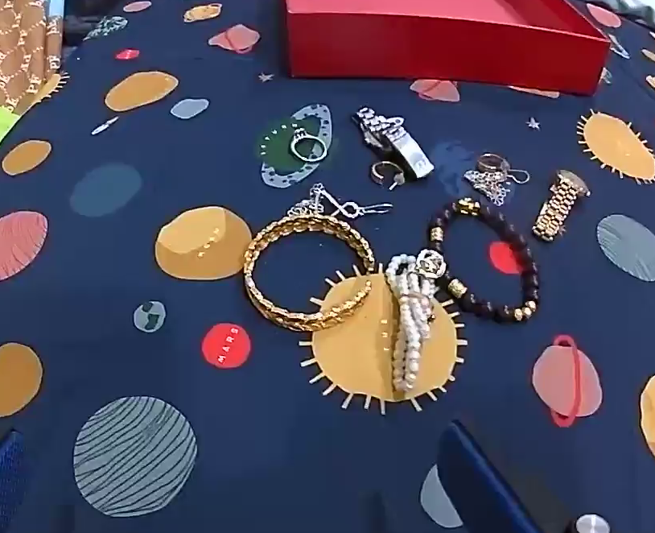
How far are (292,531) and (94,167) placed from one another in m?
0.222

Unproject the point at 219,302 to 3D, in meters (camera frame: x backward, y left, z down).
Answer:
(-0.205, 0.045, 0.015)

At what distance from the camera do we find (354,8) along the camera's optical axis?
40.5 cm

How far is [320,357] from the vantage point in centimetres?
19.3

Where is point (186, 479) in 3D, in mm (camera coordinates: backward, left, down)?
(-156, 47, 74)

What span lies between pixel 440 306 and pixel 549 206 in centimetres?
9.6

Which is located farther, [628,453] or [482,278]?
[482,278]

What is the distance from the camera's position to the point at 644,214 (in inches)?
10.21

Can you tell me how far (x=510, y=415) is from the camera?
180 millimetres

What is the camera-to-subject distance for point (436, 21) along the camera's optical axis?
0.286 m

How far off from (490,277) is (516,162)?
0.095 metres

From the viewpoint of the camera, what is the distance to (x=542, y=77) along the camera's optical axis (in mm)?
324

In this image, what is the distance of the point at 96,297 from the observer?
0.661 ft

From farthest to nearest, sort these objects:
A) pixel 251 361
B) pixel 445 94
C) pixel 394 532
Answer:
pixel 445 94, pixel 251 361, pixel 394 532

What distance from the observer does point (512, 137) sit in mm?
294

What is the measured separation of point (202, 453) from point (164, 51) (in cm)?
31.7

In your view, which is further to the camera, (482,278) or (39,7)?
(39,7)

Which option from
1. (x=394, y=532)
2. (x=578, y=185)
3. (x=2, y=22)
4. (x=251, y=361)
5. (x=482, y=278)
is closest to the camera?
(x=394, y=532)

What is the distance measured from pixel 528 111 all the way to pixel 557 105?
3.1 centimetres

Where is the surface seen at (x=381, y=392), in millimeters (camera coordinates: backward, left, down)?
(-184, -21, 47)

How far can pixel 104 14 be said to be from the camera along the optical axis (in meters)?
0.488

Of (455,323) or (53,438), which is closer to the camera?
(53,438)

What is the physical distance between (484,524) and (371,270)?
0.139m
